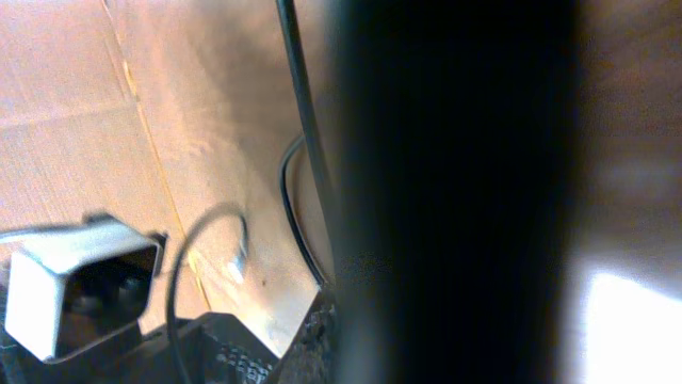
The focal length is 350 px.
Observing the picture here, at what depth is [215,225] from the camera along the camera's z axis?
0.457m

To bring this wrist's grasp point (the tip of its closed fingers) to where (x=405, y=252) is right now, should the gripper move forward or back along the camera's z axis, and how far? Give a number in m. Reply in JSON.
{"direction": "forward", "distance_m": 0.045}

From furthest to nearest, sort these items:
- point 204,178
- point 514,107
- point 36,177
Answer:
point 36,177, point 204,178, point 514,107

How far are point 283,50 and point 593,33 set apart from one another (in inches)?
5.26

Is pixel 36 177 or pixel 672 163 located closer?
pixel 672 163

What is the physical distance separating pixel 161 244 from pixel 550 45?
0.523 feet

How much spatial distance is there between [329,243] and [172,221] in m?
0.711

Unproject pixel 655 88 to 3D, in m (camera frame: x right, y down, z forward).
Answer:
(0.059, -0.019, 0.063)

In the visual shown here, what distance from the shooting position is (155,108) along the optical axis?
587mm

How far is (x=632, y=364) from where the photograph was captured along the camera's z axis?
0.267ft

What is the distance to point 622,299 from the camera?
79 millimetres

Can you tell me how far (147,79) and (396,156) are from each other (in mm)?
577

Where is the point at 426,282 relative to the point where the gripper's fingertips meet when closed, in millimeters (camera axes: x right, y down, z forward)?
(35, 1, 40)

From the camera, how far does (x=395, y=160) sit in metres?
0.128

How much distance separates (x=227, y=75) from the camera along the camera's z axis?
247mm

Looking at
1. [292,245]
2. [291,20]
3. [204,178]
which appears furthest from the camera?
[204,178]

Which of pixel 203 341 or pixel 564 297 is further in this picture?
pixel 203 341

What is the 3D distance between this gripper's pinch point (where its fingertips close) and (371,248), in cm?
6.7

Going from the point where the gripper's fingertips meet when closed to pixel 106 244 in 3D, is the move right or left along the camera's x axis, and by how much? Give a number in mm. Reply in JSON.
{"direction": "left", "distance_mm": 92}

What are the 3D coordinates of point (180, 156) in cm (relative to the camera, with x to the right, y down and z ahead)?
(-23.7, -5.2, 52.0)

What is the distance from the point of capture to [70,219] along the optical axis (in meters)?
0.693

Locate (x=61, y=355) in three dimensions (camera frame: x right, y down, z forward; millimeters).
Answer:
(-104, 62, 128)

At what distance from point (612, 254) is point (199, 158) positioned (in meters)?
0.406

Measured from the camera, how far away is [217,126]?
1.014 feet

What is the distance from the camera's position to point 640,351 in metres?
0.079

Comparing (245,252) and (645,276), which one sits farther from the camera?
(245,252)

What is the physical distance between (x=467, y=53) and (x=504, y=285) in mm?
69
